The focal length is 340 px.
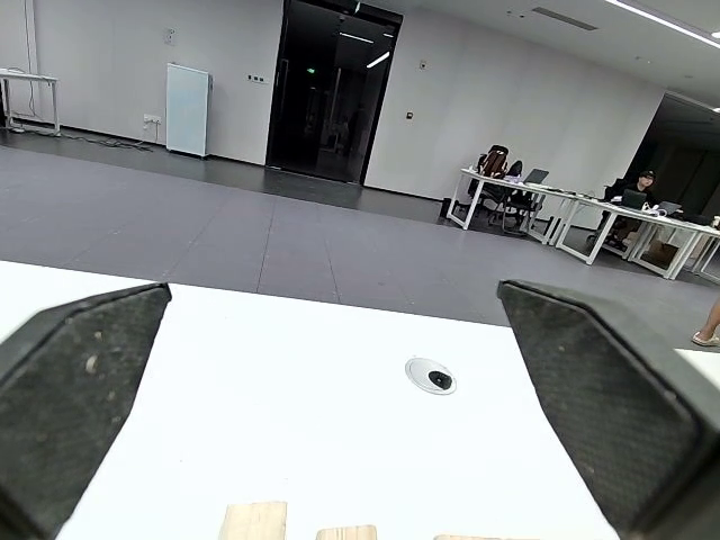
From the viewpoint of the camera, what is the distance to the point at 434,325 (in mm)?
516

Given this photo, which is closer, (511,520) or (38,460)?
(38,460)

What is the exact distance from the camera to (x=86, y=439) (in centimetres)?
6.5

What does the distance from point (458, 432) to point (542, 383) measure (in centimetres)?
28.9

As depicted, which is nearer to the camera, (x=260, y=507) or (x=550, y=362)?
(x=550, y=362)

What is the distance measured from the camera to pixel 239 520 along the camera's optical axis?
8.52 inches

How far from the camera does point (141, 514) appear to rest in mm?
210

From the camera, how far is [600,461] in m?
0.060

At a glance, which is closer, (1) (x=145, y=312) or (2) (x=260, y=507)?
(1) (x=145, y=312)

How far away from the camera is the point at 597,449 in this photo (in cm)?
6.1

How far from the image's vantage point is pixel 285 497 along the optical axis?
240 mm

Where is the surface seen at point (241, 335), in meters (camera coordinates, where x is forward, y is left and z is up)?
(0.393, 0.131, -0.062)

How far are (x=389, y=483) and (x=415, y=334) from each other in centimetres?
23.7

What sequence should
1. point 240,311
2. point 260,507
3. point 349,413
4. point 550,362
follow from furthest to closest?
1. point 240,311
2. point 349,413
3. point 260,507
4. point 550,362

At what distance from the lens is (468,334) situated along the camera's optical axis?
518mm

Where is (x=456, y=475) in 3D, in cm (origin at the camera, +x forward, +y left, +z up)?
(28.8, -8.5, -16.3)

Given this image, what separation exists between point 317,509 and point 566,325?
23.4cm

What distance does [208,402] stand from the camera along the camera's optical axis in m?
0.300

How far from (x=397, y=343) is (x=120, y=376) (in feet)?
1.295

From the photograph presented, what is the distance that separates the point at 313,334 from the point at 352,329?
5.8 cm

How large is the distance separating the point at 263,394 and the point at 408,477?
0.485ft

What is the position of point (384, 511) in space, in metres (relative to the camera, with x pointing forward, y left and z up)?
(0.246, -0.021, -0.165)

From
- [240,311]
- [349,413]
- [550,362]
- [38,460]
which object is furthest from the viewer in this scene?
[240,311]
